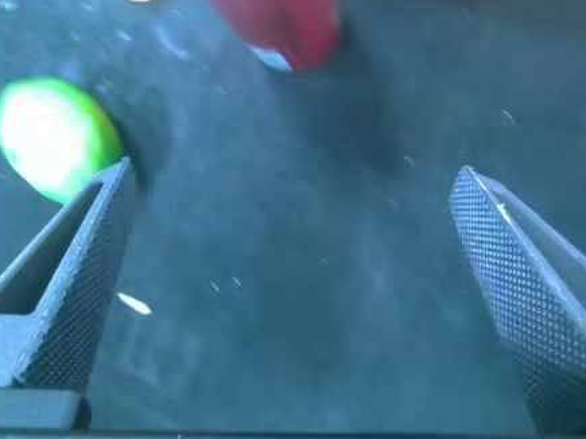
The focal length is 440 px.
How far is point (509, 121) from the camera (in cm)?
23.3
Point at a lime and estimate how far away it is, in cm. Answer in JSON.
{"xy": [53, 136], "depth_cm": 24.3}
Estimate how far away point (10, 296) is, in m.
0.082
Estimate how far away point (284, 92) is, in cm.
26.5
